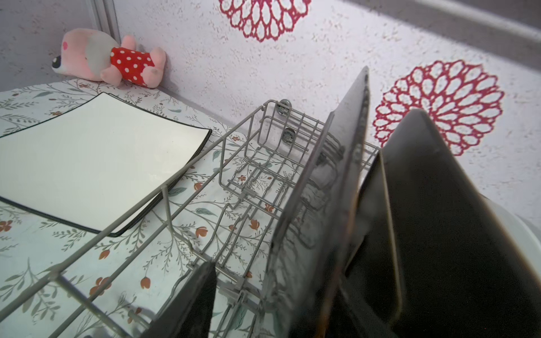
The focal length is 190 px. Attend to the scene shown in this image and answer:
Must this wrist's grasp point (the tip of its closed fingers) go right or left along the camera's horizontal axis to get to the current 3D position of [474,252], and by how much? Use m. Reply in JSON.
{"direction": "right", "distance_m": 0.073}

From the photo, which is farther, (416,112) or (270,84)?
(270,84)

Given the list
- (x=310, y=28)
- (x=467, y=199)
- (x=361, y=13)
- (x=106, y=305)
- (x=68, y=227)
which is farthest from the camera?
(x=310, y=28)

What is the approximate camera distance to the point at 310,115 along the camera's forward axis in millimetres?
410

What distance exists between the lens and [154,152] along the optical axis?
292mm

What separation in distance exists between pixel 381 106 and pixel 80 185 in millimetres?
462

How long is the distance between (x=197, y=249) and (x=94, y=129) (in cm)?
23.7

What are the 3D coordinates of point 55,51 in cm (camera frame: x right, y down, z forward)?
(-48.3, -24.0, 42.9)

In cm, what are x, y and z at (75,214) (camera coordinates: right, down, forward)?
(-20.1, 4.9, 19.8)

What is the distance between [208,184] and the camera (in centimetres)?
30.9

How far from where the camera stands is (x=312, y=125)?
0.398m

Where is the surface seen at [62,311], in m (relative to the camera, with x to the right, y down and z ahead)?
(-0.186, 0.125, 0.171)

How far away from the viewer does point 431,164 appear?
10.5 cm

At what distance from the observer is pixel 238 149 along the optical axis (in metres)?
0.357

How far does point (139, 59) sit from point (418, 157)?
1.765 ft

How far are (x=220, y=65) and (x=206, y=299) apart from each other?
0.444 m

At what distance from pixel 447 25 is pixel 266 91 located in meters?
0.299

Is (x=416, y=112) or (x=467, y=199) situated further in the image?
(x=416, y=112)

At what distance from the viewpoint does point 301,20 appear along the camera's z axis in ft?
1.085

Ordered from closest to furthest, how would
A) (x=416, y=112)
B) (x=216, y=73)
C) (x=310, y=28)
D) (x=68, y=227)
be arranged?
(x=416, y=112) → (x=68, y=227) → (x=310, y=28) → (x=216, y=73)

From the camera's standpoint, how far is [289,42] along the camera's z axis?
35.4cm

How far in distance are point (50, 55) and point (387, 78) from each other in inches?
27.80

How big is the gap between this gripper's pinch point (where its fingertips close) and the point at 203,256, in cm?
16.4

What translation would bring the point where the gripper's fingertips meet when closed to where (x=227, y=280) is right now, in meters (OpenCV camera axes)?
(-0.047, 0.077, 0.128)

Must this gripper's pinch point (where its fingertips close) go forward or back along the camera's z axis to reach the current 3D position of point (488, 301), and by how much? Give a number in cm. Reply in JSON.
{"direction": "back", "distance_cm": 3.8}

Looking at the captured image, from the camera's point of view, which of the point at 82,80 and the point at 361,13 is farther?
the point at 82,80

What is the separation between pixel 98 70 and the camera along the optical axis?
1.313 feet
